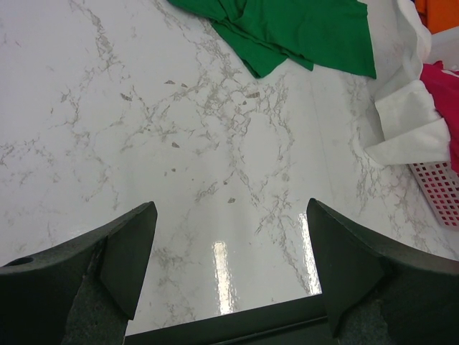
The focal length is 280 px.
Would shifting the crumpled green t-shirt @ (287, 29) to the right be the way to align it with the stationary gripper? nope
From the camera's perspective, does the hand sit right or left of the white t-shirt @ (404, 122)? left
To reach the crumpled green t-shirt @ (287, 29) in this image, which way should the white t-shirt @ (404, 122) go vertically? up
Would going 32 centimetres forward take the gripper's fingertips beyond the crumpled green t-shirt @ (287, 29)? nope
